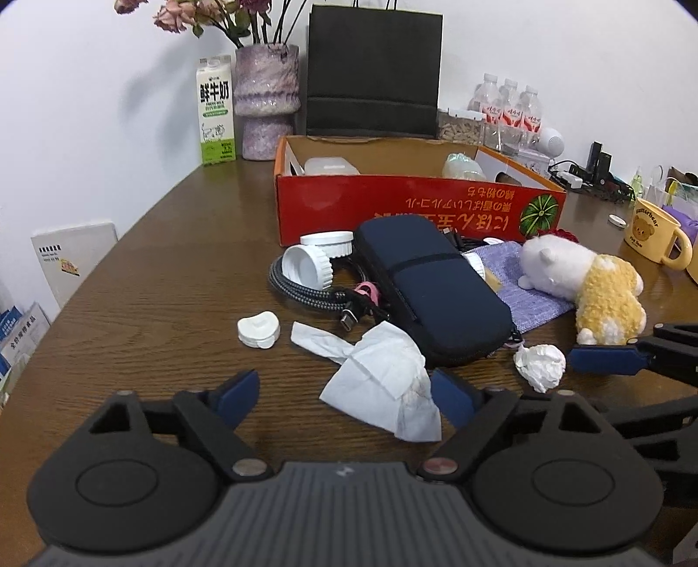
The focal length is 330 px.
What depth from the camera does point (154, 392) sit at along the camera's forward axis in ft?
0.56

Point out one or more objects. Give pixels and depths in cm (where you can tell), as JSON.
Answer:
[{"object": "milk carton", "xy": [215, 109], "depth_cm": 54.2}, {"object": "black cable", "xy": [301, 292]}, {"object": "flat white tissue", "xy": [380, 375], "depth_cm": 16.5}, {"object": "navy pouch", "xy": [430, 292], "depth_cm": 20.2}, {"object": "yellow mug", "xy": [657, 236]}, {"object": "red cardboard box", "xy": [419, 205], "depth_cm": 29.8}]

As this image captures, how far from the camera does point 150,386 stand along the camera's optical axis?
0.17 m

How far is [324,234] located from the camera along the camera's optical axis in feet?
0.83

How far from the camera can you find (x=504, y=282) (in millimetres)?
270

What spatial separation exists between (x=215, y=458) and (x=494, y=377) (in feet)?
0.59

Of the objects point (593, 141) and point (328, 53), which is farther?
point (593, 141)

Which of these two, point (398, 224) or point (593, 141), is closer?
point (398, 224)

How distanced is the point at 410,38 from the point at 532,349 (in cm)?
59.2

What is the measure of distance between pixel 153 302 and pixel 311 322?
0.14 m

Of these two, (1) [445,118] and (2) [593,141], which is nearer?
(1) [445,118]

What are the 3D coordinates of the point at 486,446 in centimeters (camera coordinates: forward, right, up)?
(6.6, 3.4, -3.7)

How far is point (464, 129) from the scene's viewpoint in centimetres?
58.8

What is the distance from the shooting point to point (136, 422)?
7.0cm

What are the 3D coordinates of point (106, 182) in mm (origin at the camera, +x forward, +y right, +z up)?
(683, -664, 304)

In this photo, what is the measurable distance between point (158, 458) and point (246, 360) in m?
0.14

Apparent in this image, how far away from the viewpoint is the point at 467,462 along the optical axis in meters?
0.06

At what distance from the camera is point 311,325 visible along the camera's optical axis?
223 millimetres
